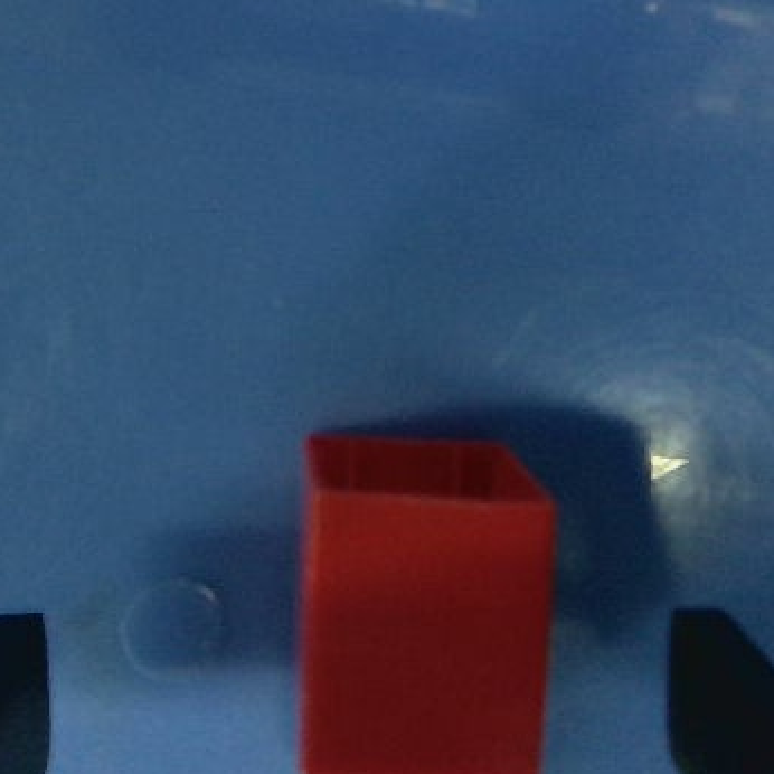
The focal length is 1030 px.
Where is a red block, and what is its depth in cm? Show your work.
Location: (428, 553)
Endpoints: (303, 611), (549, 611)
Size in pixels = 549 − 303 = 246 px
True size ≈ 3.0 cm
Depth = focal length × true size ÷ size in pixels = 1030 × 3.0 ÷ 246 = 12.6 cm
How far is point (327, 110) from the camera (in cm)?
15.8
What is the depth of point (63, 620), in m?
0.163
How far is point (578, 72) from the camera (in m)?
0.158
